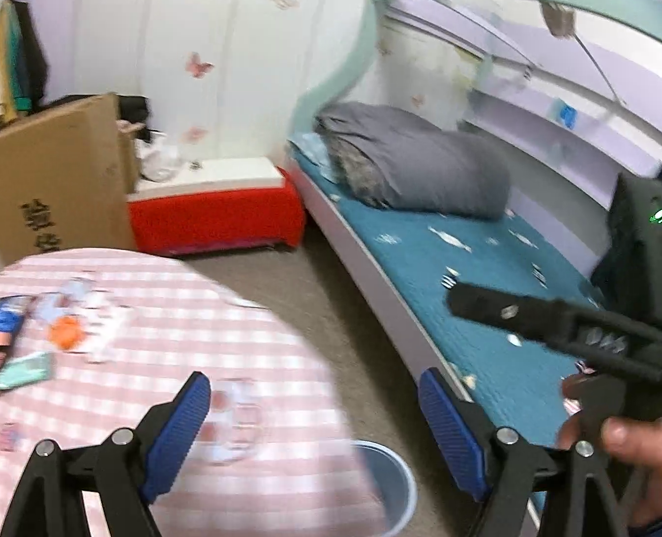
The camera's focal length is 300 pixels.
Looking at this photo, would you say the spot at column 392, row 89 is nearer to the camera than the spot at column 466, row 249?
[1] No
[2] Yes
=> 1
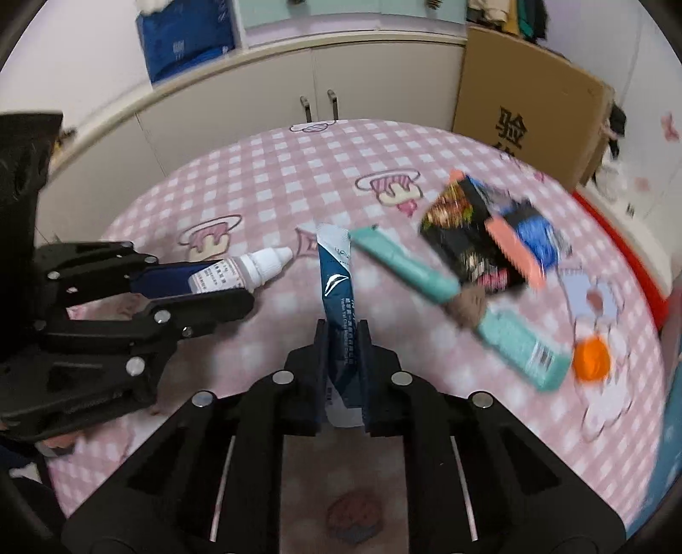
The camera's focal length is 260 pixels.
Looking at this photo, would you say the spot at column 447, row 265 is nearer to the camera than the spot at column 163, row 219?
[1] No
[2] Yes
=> 2
